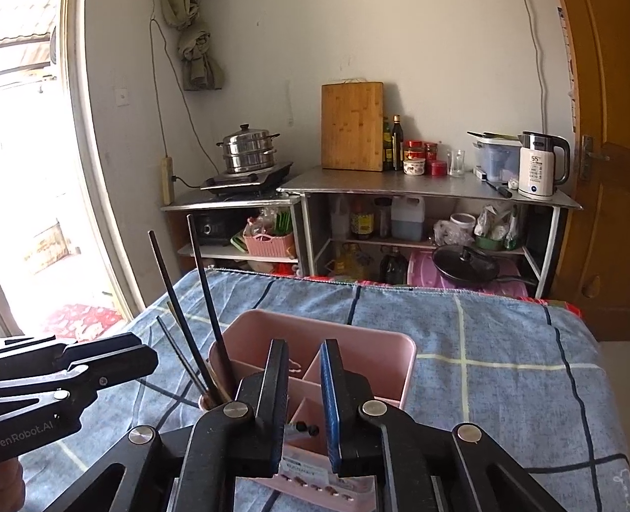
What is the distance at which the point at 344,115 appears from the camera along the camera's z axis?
1.38 meters

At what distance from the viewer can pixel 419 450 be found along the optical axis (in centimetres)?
5.9

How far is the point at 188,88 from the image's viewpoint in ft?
4.67

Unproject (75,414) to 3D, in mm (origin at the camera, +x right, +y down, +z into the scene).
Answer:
(-103, 67, 90)

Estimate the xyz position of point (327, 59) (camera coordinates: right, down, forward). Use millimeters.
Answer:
(74, -984, 1321)

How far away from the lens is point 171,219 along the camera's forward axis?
1.45m

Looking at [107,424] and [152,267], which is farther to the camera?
[152,267]

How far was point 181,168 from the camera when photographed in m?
1.47

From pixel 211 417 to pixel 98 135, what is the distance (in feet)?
4.61

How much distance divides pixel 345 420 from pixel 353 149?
147.1 cm

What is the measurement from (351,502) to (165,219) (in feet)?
4.95

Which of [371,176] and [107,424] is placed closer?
[107,424]

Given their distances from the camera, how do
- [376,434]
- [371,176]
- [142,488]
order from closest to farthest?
[142,488] → [376,434] → [371,176]

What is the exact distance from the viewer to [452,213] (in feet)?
4.73

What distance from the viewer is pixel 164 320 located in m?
0.49

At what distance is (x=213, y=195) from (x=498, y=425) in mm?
1377

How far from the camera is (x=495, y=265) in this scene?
113.6 cm

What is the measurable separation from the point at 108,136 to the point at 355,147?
114.5 centimetres

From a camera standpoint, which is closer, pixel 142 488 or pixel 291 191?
pixel 142 488

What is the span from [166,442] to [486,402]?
13.46 inches

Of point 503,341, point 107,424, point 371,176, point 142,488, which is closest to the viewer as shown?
point 142,488

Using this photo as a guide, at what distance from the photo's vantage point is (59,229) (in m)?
2.93

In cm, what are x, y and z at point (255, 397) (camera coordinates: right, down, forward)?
(-1.8, 4.3, 8.6)
